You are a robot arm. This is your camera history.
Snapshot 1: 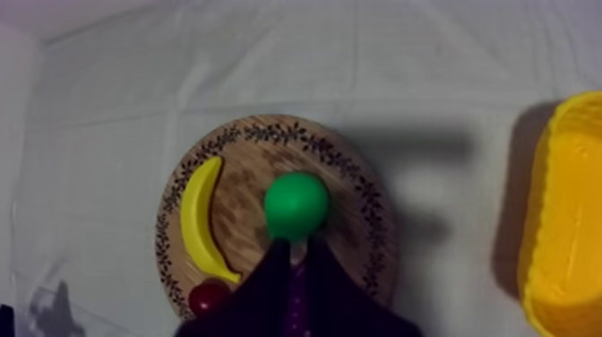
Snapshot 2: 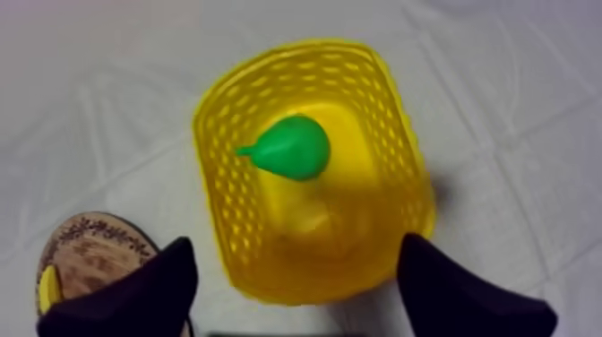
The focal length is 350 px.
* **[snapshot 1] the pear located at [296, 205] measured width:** 6.4 cm
